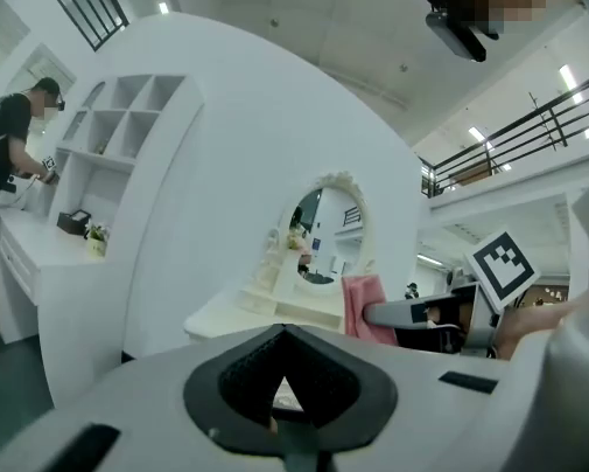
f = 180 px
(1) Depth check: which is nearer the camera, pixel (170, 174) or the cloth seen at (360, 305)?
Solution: The cloth seen at (360, 305)
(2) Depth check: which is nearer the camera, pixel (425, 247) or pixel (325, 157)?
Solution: Pixel (325, 157)
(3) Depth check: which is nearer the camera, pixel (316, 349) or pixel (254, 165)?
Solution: Pixel (316, 349)
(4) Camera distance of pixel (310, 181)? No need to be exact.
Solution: About 100 centimetres
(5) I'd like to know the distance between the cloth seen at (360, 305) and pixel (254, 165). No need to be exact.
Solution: About 97 centimetres
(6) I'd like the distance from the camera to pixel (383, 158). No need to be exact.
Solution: About 109 centimetres
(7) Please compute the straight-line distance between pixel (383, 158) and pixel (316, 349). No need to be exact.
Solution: About 131 centimetres
